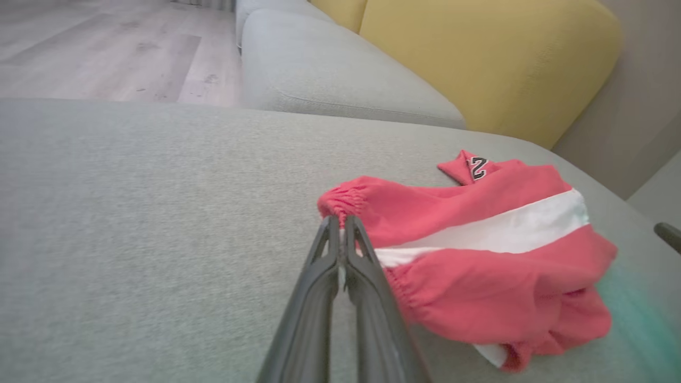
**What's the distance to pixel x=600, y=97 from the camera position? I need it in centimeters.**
~71.7 centimeters

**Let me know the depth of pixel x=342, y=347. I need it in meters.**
~0.146 meters

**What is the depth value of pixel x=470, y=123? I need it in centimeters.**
~76.6 centimeters

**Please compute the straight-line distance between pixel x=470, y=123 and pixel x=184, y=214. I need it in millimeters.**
~802 millimeters

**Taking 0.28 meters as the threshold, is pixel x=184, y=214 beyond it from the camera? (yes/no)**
no

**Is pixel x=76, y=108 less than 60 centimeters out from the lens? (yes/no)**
yes

